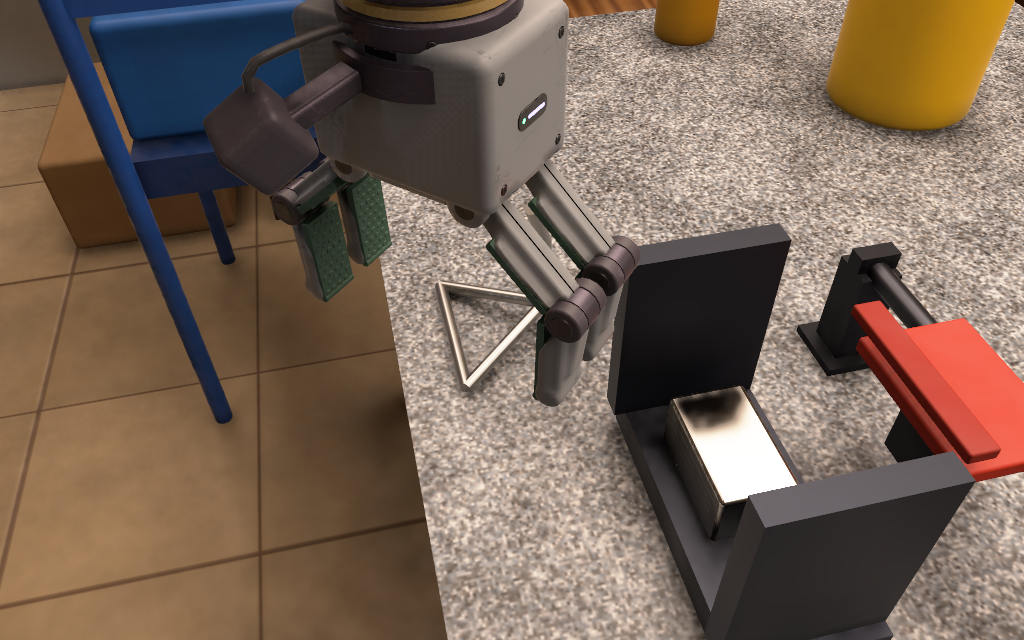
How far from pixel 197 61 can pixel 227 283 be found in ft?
2.751

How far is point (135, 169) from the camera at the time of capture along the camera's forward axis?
1.295m

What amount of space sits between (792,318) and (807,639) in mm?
343

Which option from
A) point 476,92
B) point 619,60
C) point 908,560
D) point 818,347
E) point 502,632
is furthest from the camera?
point 619,60

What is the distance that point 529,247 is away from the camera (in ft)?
0.980

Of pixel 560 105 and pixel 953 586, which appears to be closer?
pixel 560 105

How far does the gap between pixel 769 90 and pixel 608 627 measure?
80.3 centimetres

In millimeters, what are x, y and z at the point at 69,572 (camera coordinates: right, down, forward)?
(-782, 446, 1453)

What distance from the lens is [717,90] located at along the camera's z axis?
111.6cm

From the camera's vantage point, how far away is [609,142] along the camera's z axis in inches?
40.44

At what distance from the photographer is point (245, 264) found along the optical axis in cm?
205.3

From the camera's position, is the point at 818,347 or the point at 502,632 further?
the point at 818,347

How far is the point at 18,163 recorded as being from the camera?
240.2cm

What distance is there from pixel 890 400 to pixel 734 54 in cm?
65.4

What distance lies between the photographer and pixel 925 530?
463 mm

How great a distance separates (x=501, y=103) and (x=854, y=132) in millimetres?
901

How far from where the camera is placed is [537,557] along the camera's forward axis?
617mm

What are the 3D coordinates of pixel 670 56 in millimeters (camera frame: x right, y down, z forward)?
(229, -381, 1189)

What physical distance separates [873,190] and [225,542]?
1215mm

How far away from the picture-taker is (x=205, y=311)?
1.932m

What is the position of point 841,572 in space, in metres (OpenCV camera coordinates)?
(0.191, 0.146, 0.476)

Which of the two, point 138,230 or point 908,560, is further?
point 138,230

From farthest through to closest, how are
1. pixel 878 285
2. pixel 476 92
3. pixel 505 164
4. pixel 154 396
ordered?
pixel 154 396, pixel 878 285, pixel 505 164, pixel 476 92
